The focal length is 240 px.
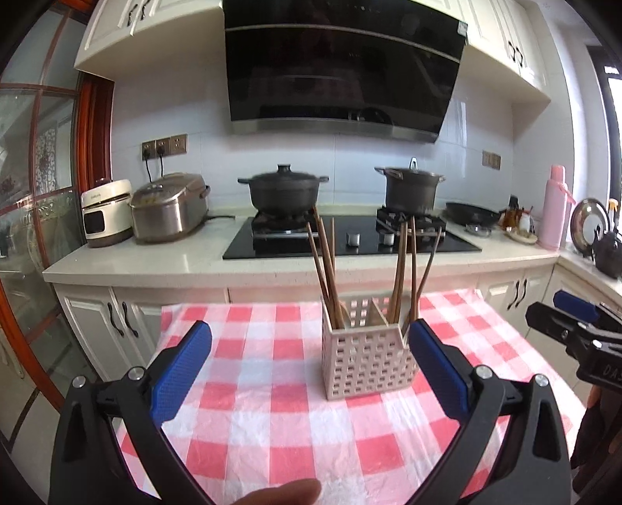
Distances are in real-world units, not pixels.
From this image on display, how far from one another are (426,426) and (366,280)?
1.163 feet

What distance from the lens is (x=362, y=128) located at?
2.902 ft

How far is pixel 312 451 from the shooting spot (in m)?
0.230

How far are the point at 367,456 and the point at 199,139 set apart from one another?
1.185 metres

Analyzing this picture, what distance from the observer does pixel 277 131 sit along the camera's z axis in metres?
0.945

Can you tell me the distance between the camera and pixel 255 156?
0.977m

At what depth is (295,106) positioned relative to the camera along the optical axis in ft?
2.605

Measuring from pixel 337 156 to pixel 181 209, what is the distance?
689 millimetres

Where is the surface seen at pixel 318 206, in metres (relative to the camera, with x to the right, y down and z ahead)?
(0.033, -0.208, 1.069)

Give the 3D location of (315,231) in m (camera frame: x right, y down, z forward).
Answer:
(0.013, -0.066, 0.743)

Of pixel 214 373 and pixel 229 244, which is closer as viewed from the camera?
pixel 214 373

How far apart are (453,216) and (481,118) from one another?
67.2 centimetres

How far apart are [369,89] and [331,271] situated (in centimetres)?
80.8

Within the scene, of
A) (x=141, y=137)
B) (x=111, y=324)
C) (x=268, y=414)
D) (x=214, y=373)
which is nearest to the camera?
(x=268, y=414)

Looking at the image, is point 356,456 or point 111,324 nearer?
point 356,456

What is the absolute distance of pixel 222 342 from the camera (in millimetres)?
431

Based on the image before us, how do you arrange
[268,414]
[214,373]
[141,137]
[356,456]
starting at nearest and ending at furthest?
[356,456] < [268,414] < [214,373] < [141,137]

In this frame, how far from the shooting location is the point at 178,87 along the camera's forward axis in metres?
0.798

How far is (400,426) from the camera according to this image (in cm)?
25.6

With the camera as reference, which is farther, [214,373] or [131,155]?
[131,155]

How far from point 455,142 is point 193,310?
4.521ft

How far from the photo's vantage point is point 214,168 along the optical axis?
0.972 metres

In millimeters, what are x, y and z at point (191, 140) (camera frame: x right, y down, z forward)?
(-539, -508, 910)
